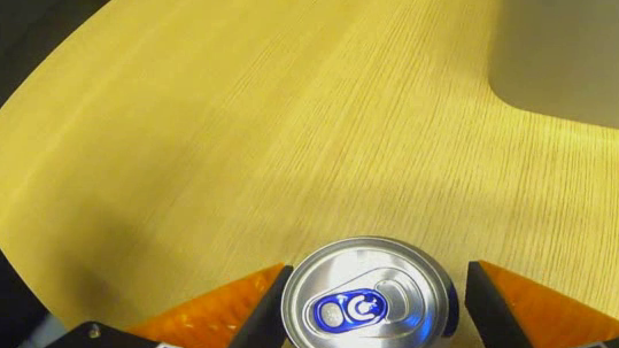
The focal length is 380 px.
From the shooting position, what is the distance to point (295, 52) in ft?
1.14

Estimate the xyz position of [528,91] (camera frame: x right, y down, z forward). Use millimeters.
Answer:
(158, -64, 224)

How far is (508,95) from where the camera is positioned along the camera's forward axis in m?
0.24

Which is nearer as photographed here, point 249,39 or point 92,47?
point 249,39

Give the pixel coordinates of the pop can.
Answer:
(368, 307)

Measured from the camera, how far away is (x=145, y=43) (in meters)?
0.43

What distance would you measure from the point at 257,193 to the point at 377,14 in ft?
0.80

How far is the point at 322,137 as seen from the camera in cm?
28.6

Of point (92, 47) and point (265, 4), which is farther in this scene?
point (92, 47)

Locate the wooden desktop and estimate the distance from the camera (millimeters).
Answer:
(285, 83), 328 millimeters

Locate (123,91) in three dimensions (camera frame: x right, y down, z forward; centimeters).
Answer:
(-22.5, -9.8, 38.5)

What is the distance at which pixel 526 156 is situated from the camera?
22.8 cm

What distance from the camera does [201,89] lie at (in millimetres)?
353

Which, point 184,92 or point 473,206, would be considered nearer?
point 473,206

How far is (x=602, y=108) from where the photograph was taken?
0.20 metres

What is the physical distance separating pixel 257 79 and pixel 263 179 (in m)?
0.12

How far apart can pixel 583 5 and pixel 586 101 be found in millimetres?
97

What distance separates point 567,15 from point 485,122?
11.9 cm

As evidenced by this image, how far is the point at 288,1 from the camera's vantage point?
0.40 m
